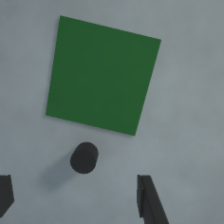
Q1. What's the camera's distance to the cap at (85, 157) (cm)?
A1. About 18.5 centimeters

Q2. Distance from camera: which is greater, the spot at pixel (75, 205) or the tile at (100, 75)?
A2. The spot at pixel (75, 205)

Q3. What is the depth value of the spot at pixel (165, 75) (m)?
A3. About 0.191 meters

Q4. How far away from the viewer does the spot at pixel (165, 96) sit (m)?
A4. About 0.195 meters

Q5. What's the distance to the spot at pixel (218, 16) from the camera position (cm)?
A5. About 18.1 centimeters

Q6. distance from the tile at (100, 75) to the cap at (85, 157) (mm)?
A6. About 82 millimeters

